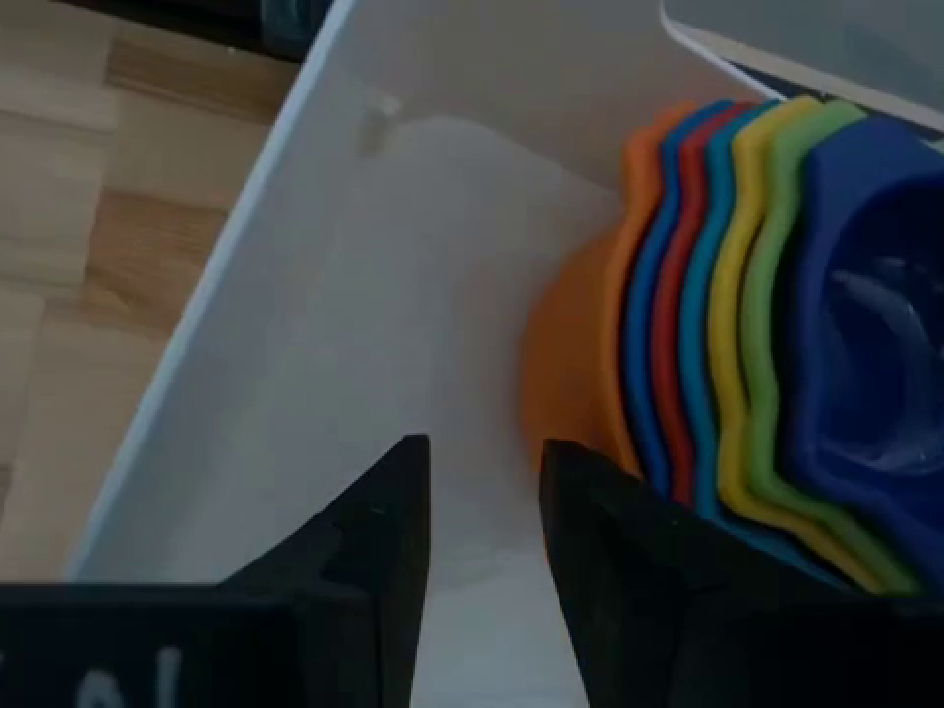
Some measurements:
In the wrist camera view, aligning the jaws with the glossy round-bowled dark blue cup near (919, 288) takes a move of 7 centimetres to the right and 3 centimetres up.
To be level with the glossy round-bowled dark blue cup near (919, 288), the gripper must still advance 1 centimetre.
